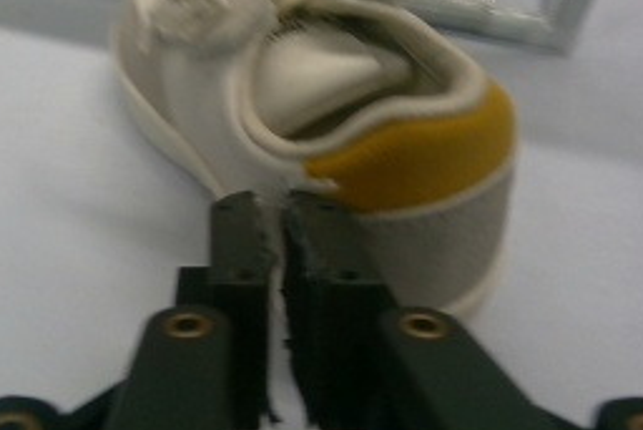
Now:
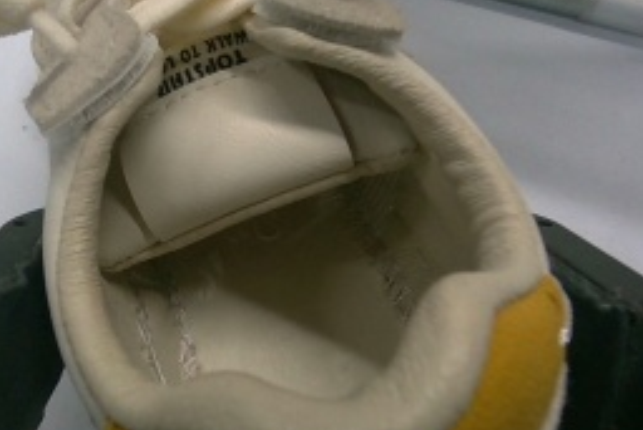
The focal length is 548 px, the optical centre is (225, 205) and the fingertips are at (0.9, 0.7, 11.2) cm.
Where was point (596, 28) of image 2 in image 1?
[490, 39]
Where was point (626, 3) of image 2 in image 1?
[506, 21]
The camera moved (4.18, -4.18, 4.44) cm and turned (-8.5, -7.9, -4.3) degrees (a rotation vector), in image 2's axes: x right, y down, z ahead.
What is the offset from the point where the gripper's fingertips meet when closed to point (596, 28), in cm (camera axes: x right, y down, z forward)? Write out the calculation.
In image 1: (490, 39)
Lens distortion: small
Without the rotation = (490, 39) rotated by (8.5, 7.9, 4.3) degrees = (628, -47)
Disparity in y = -47 - 28 = -75 px
Pixels from centre = -47 - 205 = -252 px
Depth = (focal length · move down - pixels from centre · move ahead) / disparity = (548 · (-4.18) - (-252) · 4.44) / (-75) = (-2290.64 - (-1118.88)) / (-75) = -1171.76 / (-75) = 15.6 cm
Right of the camera ≈ 10.7 cm
Down from the camera ≈ -5.1 cm
Offset = (right, down, depth) - fingertips = (10.7, -5.1, 15.6) - (0.9, 0.7, 11.2) = (9.8, -5.8, 4.4) cm
Is that point where the fingertips would close? no
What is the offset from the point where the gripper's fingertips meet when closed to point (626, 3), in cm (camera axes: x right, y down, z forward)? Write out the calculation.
In image 1: (506, 21)
Lens distortion: small
Without the rotation = (506, 21) rotated by (8.5, 7.9, 4.3) degrees = (652, -69)
Disparity in y = -69 - 3 = -72 px
Pixels from centre = -69 - 205 = -274 px
Depth = (focal length · move down - pixels from centre · move ahead) / disparity = (548 · (-4.18) - (-274) · 4.44) / (-72) = (-2290.64 - (-1216.56)) / (-72) = -1074.08 / (-72) = 14.9 cm
Right of the camera = (x - centre x) · depth / focal length = (626 - 225) · 14.9 / 548 = 10.9 cm
Down from the camera = (y - centre y) · depth / focal length = (3 - 205) · 14.9 / 548 = -5.5 cm
Offset = (right, down, depth) - fingertips = (10.9, -5.5, 14.9) - (0.9, 0.7, 11.2) = (10.0, -6.2, 3.7) cm
Is that point where the fingertips would close? no
